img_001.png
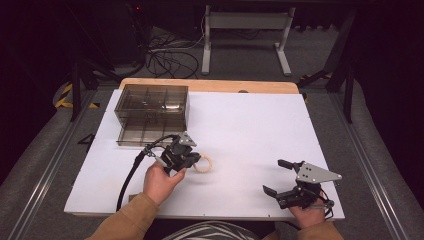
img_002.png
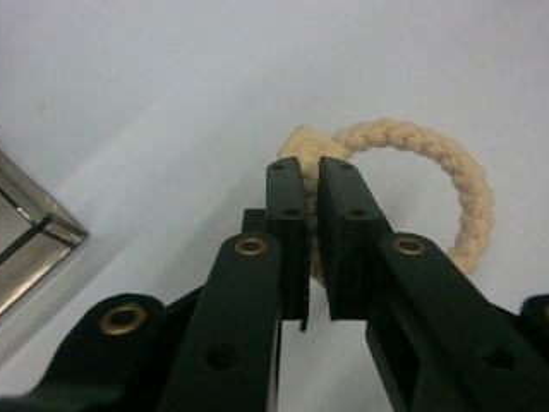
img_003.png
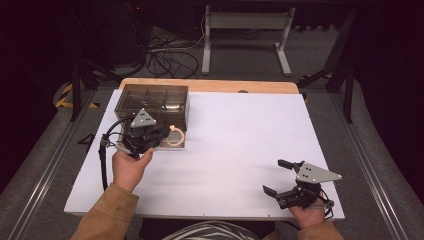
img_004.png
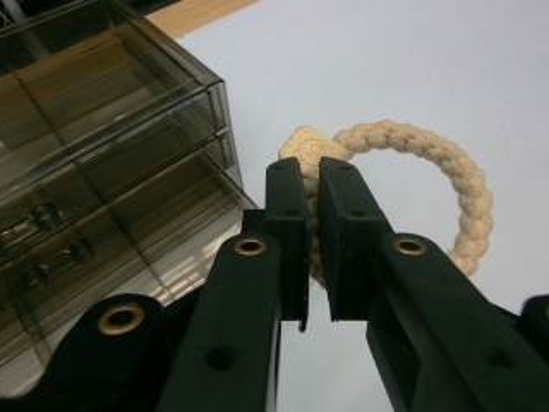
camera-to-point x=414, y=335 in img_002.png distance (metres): 0.061
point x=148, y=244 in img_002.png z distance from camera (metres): 0.155
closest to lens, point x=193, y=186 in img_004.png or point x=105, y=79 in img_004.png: point x=193, y=186 in img_004.png
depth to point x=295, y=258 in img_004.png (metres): 0.082
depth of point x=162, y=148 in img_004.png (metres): 0.197
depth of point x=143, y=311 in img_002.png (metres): 0.063
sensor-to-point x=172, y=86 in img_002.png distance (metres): 0.183
